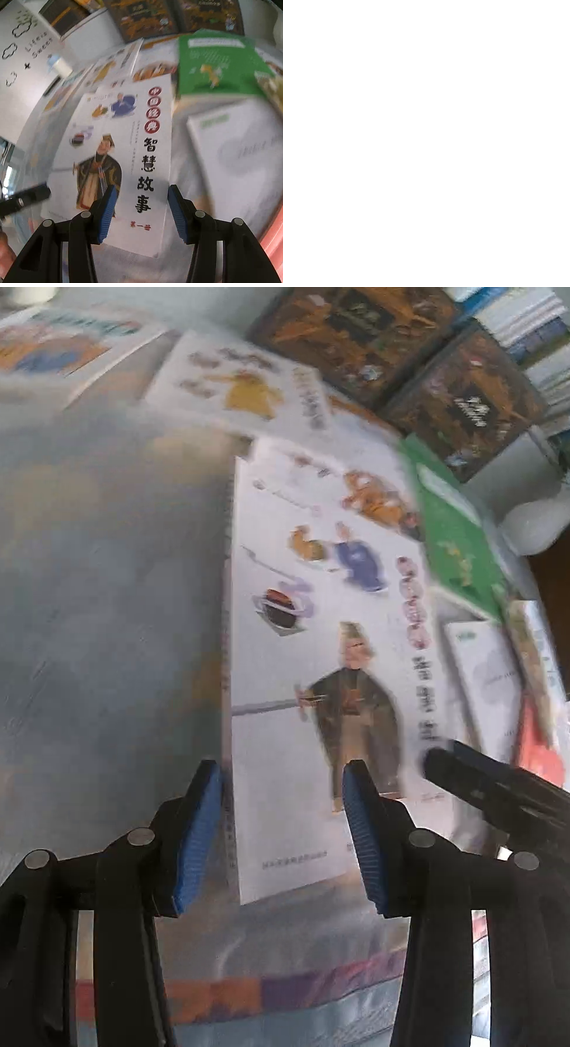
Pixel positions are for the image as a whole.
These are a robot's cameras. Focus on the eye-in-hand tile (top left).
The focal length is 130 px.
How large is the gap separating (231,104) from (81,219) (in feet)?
0.605

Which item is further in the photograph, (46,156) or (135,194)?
(46,156)

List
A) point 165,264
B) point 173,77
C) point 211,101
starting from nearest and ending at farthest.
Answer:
point 165,264 → point 211,101 → point 173,77

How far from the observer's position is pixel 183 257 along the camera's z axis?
0.086 metres

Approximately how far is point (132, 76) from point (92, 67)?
0.247m

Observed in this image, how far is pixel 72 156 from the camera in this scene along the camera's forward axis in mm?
186

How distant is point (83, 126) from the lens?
206mm

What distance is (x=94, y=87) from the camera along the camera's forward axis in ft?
0.902

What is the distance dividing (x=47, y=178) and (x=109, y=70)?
275mm

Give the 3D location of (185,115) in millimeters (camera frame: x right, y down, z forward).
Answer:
(52, -32, 153)

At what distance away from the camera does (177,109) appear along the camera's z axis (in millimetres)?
161

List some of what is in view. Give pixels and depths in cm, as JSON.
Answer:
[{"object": "plain white book", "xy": [241, 157], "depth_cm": 10.5}, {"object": "green-covered book", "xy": [215, 65], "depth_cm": 16.1}, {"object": "large white picture book", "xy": [126, 152], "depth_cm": 15.3}]

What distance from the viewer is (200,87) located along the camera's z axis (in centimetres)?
15.4

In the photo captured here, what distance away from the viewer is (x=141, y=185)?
5.13 inches

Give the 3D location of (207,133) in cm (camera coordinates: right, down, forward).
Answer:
(6.9, -0.9, 13.0)

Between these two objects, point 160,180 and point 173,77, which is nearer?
point 160,180

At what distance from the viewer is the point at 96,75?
314mm

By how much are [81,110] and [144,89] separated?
126mm
